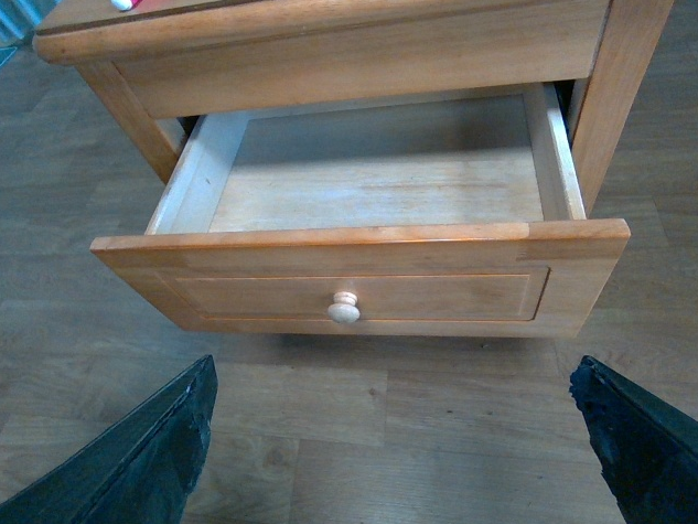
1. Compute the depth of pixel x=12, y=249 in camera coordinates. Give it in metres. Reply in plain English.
The camera sees pixel x=12, y=249 at a depth of 0.961 metres.
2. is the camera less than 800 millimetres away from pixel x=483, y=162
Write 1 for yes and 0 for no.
1
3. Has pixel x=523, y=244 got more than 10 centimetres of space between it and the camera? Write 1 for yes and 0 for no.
1
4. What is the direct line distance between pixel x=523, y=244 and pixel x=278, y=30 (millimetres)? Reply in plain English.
The distance from pixel x=523, y=244 to pixel x=278, y=30 is 222 millimetres.
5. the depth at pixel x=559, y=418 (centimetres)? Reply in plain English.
The distance between the lens and pixel x=559, y=418 is 56.4 centimetres.
